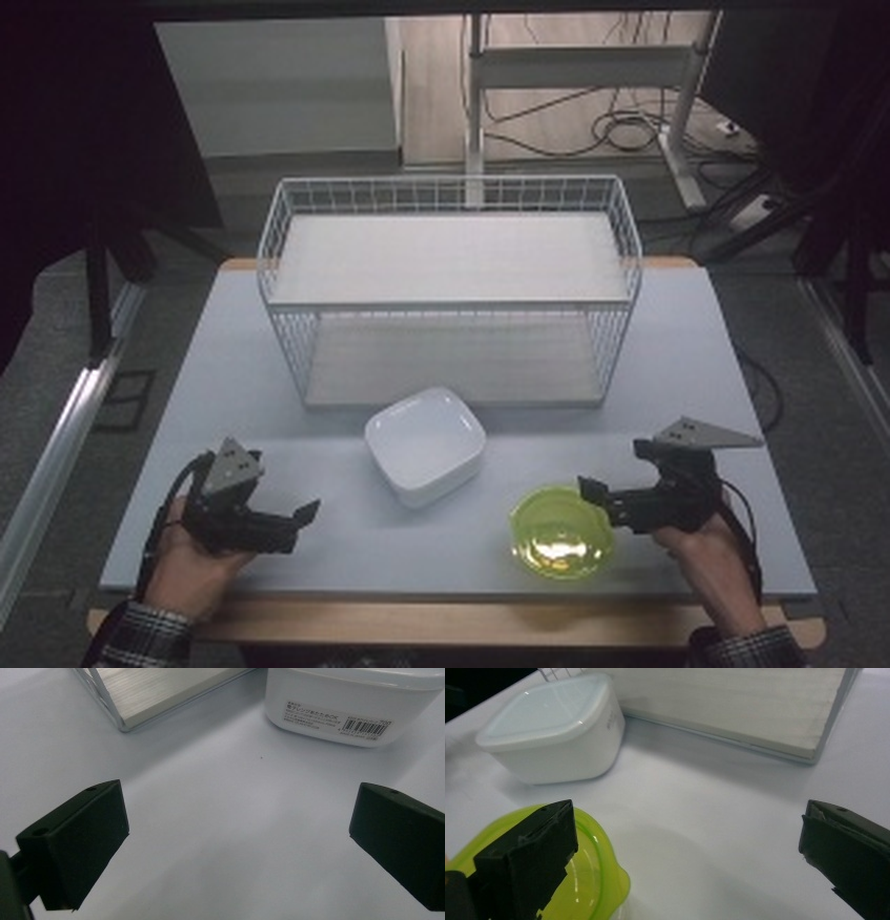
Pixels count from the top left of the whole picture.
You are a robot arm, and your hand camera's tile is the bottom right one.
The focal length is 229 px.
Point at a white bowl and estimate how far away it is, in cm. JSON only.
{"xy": [554, 728], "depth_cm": 18.7}
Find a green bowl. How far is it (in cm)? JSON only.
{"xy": [583, 877], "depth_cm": 16.4}
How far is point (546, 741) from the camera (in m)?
0.189
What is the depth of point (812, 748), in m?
0.178
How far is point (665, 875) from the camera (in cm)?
15.9
